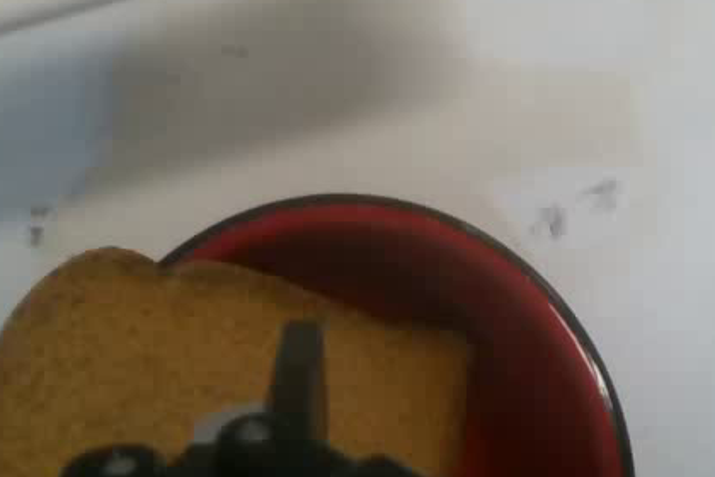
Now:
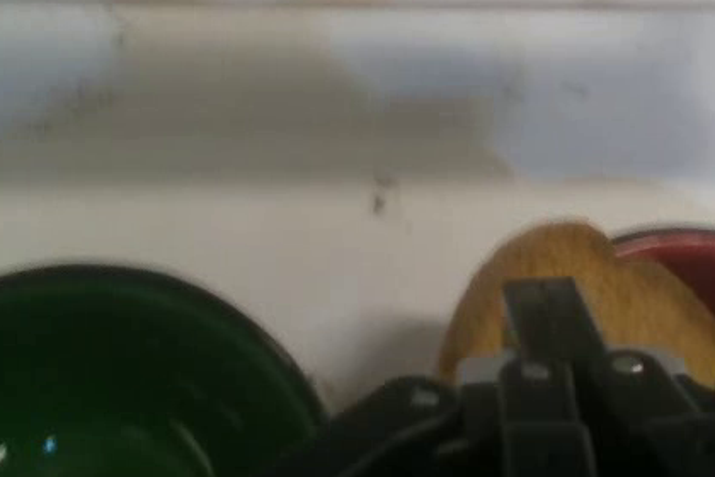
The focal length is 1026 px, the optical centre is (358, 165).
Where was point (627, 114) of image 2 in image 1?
[292, 64]
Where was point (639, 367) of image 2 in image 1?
on the gripper
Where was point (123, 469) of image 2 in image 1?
out of view
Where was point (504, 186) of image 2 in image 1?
[168, 180]
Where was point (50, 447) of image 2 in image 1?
out of view
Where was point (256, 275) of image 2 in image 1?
out of view
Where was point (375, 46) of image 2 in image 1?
[12, 66]
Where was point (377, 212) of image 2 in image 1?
[35, 245]
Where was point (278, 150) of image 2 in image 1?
out of view
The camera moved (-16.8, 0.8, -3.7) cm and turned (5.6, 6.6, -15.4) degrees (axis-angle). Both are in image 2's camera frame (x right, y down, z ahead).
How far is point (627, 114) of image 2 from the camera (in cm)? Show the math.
In image 1: (292, 64)
Lens distortion: small
With the camera's turn undone = (292, 64) rotated by (-5.6, -6.6, 15.4) degrees = (190, 133)
Shift in x = 190 - 627 = -437 px
Pixels from centre = 190 - 358 = -168 px
Depth = (focal length · move right - pixels from centre · move ahead) / shift = (1026 · (-16.8) - (-168) · (-3.7)) / (-437) = (-17236.8 - 621.6) / (-437) = -17858.4 / (-437) = 40.9 cm
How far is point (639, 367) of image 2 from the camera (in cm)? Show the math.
In image 1: it moves with the camera, so can't triangulate
Estimated depth ≈ 13.8 cm
